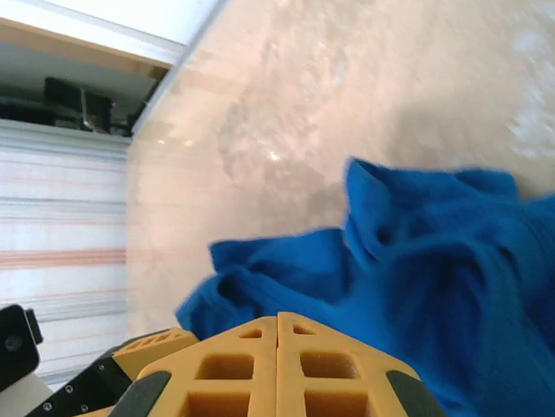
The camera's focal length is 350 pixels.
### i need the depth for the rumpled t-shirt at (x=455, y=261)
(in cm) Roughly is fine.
Around 13 centimeters.

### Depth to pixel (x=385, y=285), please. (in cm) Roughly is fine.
I'd say 14 centimeters.

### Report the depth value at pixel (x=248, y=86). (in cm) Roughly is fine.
That's 32 centimeters.

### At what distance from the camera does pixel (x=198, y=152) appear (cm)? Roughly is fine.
About 41 centimeters from the camera.

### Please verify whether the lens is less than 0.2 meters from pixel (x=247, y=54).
nope

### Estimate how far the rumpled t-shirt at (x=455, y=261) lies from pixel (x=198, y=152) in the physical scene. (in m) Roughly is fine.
The distance is about 0.33 meters.

